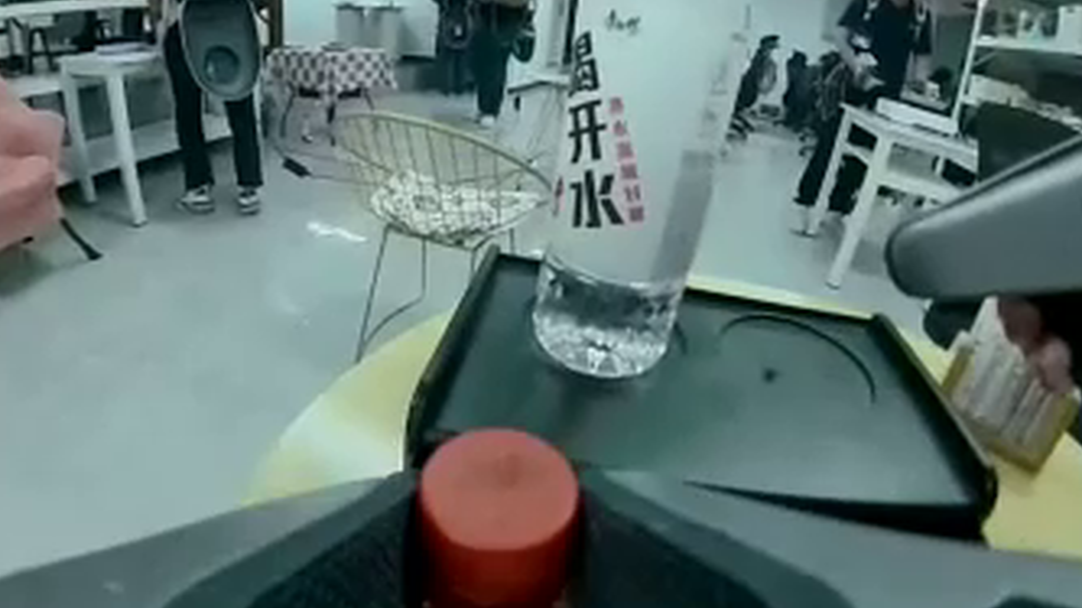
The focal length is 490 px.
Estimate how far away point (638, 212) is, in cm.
17.0
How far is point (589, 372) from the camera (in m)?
0.202
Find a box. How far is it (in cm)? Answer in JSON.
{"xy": [797, 417], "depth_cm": 18.4}
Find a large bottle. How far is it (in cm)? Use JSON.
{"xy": [638, 121], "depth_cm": 15.8}
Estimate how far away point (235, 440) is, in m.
1.106
